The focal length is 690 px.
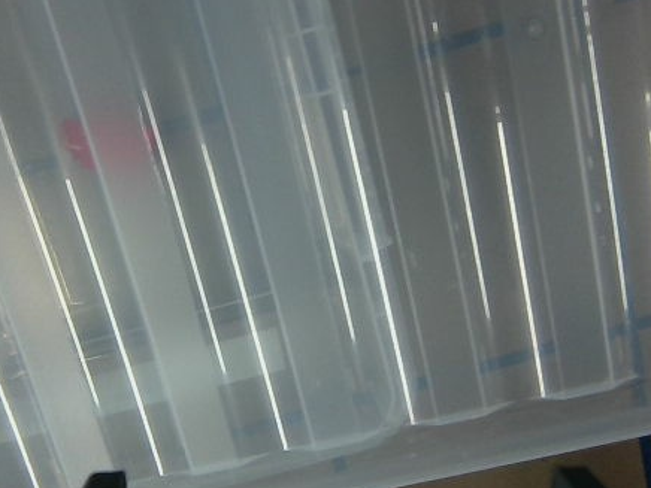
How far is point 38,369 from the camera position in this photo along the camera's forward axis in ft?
1.07

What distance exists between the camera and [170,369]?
33.1cm

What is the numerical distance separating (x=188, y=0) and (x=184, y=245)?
10.8cm

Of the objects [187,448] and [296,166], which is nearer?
[296,166]

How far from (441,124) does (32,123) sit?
0.18 m

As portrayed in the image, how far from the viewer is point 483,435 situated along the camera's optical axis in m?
0.33

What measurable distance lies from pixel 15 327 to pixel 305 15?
19.7 cm

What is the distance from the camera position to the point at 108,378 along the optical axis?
1.085 feet

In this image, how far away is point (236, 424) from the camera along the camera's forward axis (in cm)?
33.9

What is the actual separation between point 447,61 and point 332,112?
2.11 inches

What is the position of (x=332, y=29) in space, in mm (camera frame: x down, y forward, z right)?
(-92, 294, 3)

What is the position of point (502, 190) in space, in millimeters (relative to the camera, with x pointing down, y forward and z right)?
(-24, 312, 79)

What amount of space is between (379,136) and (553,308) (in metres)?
0.12

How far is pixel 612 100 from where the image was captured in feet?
1.00

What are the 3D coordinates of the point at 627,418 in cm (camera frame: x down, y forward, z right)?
(8.2, 33.1, 14.1)

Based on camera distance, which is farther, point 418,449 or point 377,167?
point 418,449

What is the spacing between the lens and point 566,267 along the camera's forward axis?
1.060ft

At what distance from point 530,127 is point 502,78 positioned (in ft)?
0.08

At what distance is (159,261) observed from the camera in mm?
317

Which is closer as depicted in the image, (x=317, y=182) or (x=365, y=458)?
(x=317, y=182)

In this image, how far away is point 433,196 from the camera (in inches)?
12.28
